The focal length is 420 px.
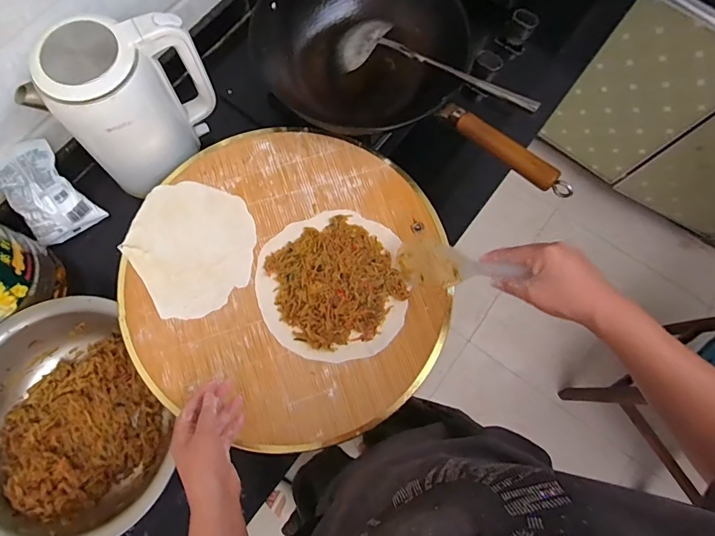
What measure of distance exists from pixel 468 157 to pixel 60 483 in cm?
77.4

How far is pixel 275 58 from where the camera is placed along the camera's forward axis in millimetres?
642

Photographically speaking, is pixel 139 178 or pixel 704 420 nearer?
pixel 704 420

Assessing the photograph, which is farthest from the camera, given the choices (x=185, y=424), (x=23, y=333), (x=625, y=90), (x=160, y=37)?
(x=625, y=90)

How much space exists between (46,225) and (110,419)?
0.321 metres

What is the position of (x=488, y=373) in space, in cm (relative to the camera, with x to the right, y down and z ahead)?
(43.1, 35.3, 146.3)

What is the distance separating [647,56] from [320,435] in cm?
126.4

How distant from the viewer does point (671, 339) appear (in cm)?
41.6

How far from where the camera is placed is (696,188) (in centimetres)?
143.4

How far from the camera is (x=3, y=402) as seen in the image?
0.570 metres

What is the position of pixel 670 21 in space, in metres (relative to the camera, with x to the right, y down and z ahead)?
(0.737, -0.586, 1.075)

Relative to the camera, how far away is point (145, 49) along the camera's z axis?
508 millimetres

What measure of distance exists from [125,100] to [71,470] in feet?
1.663

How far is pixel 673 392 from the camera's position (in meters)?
0.411

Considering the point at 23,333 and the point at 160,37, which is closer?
the point at 160,37

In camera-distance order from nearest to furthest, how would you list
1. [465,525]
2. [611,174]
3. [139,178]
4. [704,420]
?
[465,525] < [704,420] < [139,178] < [611,174]

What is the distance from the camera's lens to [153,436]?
59.8 centimetres

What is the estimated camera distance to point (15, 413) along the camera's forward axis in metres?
0.574

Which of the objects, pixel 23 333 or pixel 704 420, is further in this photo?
pixel 23 333

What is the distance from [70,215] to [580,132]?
1499 mm

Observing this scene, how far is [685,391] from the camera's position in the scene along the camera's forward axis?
1.328 ft

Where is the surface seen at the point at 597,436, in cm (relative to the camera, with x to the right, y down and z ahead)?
(74.7, 53.1, 140.0)

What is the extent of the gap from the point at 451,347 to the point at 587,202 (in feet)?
2.437
